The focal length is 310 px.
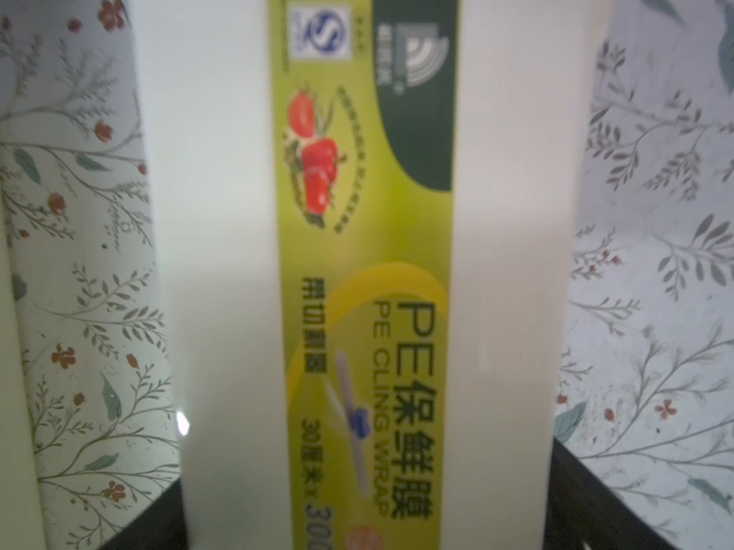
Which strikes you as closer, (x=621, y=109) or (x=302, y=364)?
(x=302, y=364)

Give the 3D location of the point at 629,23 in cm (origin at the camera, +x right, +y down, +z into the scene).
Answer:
(13.8, -12.3, 15.0)

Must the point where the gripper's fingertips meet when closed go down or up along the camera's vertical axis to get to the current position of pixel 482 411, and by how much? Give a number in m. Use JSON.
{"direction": "up", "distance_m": 0.022}

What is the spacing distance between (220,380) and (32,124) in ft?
0.793

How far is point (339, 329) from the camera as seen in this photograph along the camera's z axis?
0.063 m

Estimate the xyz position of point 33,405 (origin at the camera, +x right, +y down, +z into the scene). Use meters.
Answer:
(-0.228, 0.084, 0.228)

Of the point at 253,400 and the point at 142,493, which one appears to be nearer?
the point at 253,400

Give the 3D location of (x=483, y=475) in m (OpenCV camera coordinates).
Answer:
(0.026, 0.041, 0.067)

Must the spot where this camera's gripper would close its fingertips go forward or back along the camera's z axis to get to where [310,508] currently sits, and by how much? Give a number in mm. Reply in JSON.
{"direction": "back", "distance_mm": 26}

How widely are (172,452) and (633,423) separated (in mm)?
300

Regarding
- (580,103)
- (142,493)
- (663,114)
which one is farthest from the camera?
(142,493)

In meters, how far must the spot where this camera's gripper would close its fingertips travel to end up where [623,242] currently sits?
0.169

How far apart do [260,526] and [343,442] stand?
0.025 meters

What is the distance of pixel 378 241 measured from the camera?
60 millimetres

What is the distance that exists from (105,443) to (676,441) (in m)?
0.373

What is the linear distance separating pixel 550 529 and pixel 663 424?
0.184 meters

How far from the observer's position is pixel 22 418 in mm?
230

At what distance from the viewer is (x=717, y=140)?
0.152m

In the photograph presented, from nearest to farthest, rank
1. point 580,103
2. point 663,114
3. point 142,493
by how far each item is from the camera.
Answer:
point 580,103
point 663,114
point 142,493

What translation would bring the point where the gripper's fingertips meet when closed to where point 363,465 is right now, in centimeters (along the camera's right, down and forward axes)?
(-0.7, -1.1, -2.8)

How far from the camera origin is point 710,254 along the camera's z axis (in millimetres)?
161

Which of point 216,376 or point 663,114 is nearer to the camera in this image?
point 216,376

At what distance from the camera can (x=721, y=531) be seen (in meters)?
0.183

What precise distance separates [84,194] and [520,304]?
254mm

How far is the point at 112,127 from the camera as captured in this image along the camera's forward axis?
7.57 inches

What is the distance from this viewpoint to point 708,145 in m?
0.153

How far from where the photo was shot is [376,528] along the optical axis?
7.0 cm
